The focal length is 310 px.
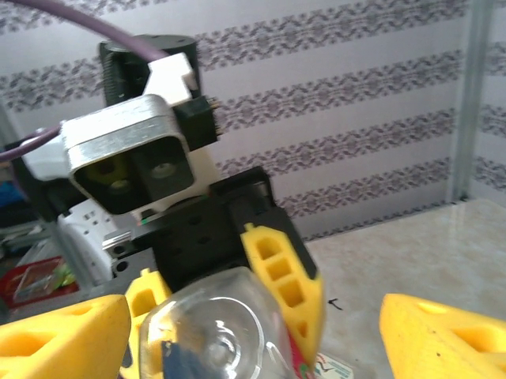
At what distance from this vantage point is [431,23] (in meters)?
0.672

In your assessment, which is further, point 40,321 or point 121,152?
point 121,152

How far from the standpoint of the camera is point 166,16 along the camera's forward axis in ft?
1.915

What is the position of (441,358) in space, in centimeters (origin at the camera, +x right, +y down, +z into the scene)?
(4.0, 3.5, 6.5)

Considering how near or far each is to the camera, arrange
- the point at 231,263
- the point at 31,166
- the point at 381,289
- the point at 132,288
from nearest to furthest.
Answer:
1. the point at 132,288
2. the point at 231,263
3. the point at 31,166
4. the point at 381,289

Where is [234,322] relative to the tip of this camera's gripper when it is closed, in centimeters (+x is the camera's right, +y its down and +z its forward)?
(-0.7, 0.6, 0.4)

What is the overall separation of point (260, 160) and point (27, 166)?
457mm

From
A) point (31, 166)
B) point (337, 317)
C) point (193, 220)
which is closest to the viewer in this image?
point (193, 220)

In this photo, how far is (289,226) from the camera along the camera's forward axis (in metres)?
0.150

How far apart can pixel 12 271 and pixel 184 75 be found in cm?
111.4

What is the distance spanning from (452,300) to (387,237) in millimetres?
209

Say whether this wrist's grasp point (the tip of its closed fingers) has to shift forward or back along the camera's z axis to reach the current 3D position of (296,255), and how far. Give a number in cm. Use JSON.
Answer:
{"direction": "forward", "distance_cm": 4.9}

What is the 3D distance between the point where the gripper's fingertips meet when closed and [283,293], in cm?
4.6

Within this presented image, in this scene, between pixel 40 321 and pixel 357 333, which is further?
pixel 357 333

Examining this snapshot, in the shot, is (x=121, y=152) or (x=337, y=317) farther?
(x=337, y=317)

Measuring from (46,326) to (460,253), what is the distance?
755mm

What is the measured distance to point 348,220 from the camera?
85.6 cm

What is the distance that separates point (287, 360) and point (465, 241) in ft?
2.421

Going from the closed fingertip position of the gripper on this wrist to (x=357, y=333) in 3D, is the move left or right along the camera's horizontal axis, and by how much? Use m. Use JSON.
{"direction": "right", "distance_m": 0.178}

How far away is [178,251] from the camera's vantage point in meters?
0.168

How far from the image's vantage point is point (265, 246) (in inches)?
5.90

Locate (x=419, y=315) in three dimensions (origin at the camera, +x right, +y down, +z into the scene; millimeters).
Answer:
(40, 30, 75)

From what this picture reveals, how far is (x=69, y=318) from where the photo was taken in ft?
0.246

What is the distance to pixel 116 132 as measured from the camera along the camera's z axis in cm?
10.7

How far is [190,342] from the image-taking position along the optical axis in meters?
0.098

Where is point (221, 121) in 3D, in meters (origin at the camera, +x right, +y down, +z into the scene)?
(-0.069, -0.158, 0.684)

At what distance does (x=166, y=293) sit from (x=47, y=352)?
81 millimetres
